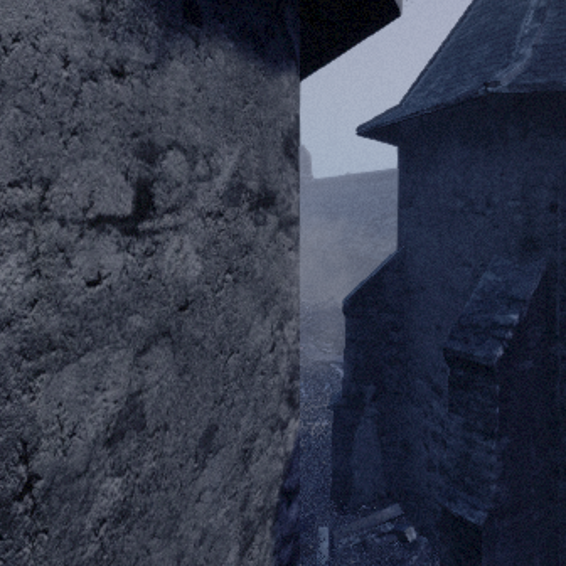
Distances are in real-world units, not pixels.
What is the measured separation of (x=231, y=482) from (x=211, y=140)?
1.65 m

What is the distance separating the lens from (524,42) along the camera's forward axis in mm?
7234

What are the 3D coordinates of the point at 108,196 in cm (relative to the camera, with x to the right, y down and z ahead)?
(-59, -29, 174)

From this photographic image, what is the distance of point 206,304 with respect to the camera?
95.2 inches

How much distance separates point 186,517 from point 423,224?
7775 mm

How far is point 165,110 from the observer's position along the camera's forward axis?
2008mm

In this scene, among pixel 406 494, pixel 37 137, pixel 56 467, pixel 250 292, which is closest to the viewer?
pixel 37 137

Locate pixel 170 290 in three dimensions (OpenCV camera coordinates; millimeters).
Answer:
(-456, 24, 2139)

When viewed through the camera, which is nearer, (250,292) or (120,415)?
(120,415)

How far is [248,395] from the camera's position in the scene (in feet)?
9.50

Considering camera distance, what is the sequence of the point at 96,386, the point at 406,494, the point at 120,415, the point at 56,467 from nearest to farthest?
the point at 56,467
the point at 96,386
the point at 120,415
the point at 406,494

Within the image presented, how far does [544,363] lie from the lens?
296 inches

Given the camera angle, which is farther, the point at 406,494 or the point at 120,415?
the point at 406,494

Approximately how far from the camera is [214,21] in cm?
231

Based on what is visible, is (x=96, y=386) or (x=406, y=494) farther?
(x=406, y=494)

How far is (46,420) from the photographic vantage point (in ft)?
5.14

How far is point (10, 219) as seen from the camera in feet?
4.49

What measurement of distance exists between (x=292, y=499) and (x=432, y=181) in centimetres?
668

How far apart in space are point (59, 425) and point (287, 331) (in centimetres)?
188

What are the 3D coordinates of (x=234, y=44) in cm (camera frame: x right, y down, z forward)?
(-24, -117, 251)

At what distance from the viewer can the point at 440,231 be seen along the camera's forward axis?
898cm

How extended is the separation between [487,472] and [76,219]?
6.64m

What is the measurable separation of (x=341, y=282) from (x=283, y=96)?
1396 inches
